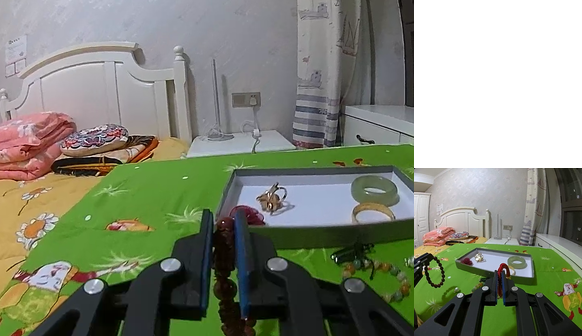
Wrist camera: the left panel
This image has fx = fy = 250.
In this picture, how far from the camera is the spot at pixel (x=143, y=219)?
~35.0cm.
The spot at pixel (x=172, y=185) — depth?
~46.3cm.
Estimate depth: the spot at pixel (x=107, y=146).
~112.9cm.
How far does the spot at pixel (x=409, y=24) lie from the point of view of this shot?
~75.4cm.
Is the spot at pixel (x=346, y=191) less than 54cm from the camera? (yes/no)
Yes.
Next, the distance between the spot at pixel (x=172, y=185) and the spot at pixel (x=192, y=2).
~132.0cm.
